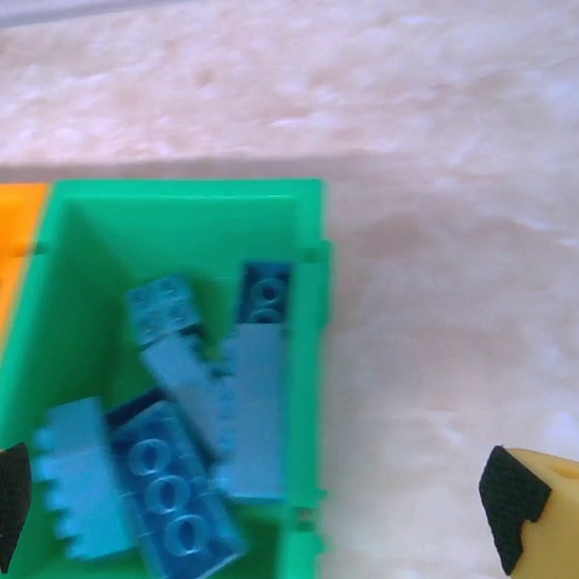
If we only count the gripper's forward direction, how far is the green bin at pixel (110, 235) from the fingertips? Tell me briefly. 148 mm in the pointing direction.
Would you need to slide right to line up with the blue lego at pixel (191, 537)? No
Guess how far the blue lego at pixel (191, 537) is from the lens. Tell me briefly. Roughly 172 mm from the viewpoint.
to get to the small blue brick at pixel (249, 475), which way does the gripper go and how far on each axis
Use a full sentence. You'd move 1 mm to the left, 53 mm down and 49 mm forward.
Sideways adjustment for the green bin? Tell me briefly. From here, 67 mm to the left.
In this wrist-cam shot, should you move up or down to point straight at the blue lego at pixel (191, 537)? Tell me briefly. Down in the wrist-cam view.
